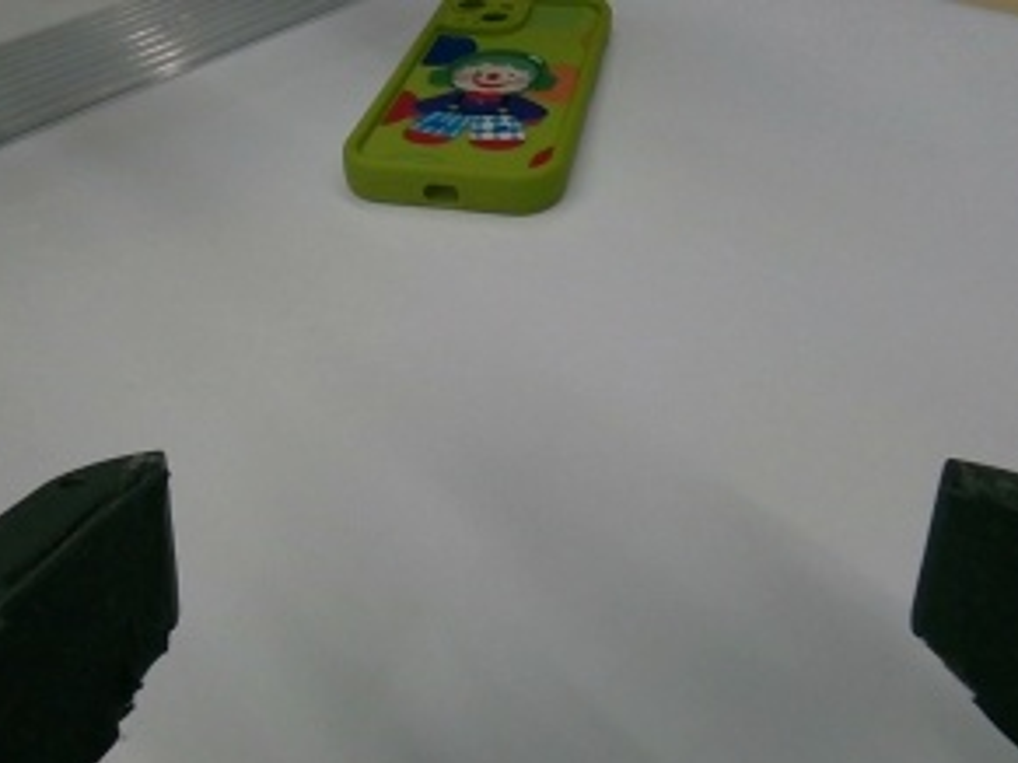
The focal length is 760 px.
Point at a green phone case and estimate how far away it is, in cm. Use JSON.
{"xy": [481, 110], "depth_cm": 27.2}
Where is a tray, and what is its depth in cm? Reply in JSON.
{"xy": [57, 61], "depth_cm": 34.5}
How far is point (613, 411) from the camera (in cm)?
19.0
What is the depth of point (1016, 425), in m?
0.179
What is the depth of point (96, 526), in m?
0.069
